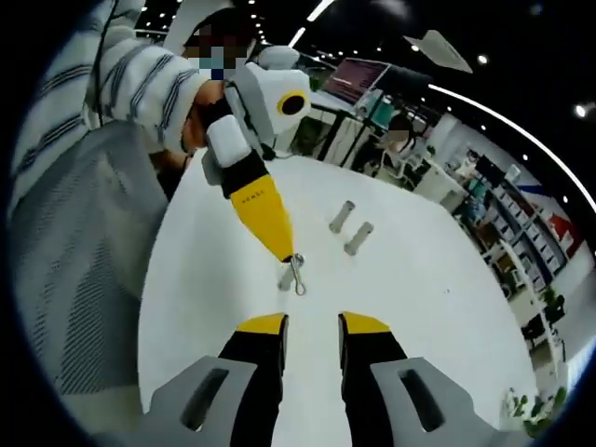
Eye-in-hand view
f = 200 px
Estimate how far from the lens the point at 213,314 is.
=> Around 18.9 centimeters.
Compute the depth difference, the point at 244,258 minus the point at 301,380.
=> The point at 244,258 sits 9.1 centimeters further back.
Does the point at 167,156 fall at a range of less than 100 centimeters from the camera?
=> yep
